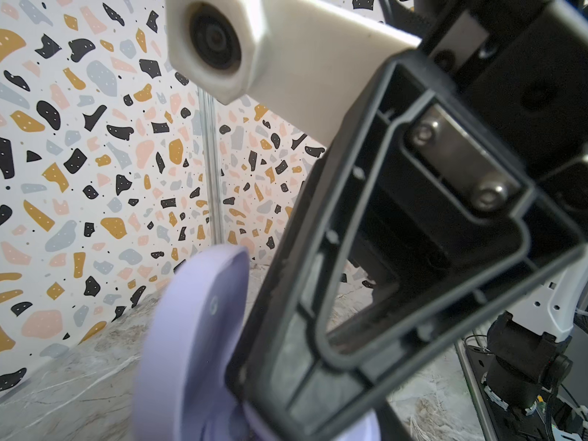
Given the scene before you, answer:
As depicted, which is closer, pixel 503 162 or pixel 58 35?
pixel 503 162

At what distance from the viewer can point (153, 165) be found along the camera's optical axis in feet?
2.072

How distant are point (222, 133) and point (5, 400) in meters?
0.718

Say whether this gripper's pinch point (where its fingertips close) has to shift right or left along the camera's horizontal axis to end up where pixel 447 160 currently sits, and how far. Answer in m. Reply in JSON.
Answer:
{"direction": "right", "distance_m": 0.042}

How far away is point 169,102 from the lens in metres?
0.661

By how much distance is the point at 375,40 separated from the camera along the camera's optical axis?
86 mm

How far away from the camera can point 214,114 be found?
0.785 metres

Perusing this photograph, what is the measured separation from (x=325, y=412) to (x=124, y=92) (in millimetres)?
691

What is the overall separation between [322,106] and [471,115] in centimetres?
5.3

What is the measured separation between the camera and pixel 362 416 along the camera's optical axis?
0.145ft

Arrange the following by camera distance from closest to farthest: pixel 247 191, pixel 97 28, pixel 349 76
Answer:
pixel 349 76 < pixel 97 28 < pixel 247 191

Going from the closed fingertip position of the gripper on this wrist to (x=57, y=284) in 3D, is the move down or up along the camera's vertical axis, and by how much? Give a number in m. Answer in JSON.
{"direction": "down", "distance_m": 0.058}

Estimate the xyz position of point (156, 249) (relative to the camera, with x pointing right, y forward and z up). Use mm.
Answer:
(-374, 662, -74)

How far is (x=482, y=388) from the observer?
41.5cm

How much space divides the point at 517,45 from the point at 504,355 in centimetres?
46.2

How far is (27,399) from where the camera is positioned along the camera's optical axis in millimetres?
373

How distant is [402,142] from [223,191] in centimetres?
83.9

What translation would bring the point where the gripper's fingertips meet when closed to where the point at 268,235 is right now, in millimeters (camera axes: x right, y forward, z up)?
(-86, 761, 3)

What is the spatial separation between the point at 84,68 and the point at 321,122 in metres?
0.591

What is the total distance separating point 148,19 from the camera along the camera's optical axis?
1.912 feet

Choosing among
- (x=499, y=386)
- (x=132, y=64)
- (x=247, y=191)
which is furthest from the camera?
(x=247, y=191)

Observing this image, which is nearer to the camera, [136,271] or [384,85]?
[384,85]

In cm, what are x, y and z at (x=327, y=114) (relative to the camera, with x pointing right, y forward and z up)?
(1.3, 10.3, 4.0)

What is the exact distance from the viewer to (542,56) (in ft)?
0.202

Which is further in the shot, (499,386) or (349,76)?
(499,386)

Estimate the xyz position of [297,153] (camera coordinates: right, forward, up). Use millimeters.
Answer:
(8, 754, 187)

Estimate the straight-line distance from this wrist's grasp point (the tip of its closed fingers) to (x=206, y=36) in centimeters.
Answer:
12.2
